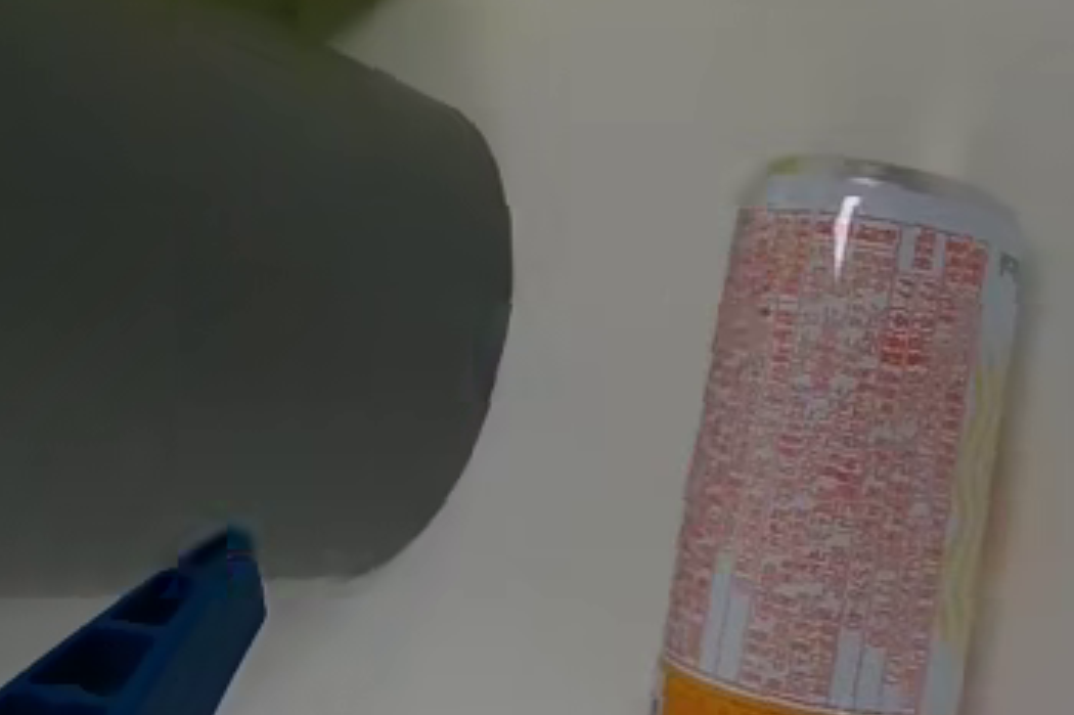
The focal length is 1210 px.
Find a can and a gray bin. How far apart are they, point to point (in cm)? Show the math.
Can: at (820, 590), depth ~ 18.8 cm
Gray bin: at (197, 283), depth ~ 27.7 cm
Difference in the image plane ~ 14.2 cm
Depth difference = 27.7 - 18.8 = 8.9 cm
Straight-line distance = sqrt(difference in the image plane**2 + depth difference**2) = sqrt(14.2**2 + 8.9**2) = 16.8 cm
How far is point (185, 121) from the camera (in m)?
0.282
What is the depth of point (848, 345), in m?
0.194
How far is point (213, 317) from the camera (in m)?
0.280
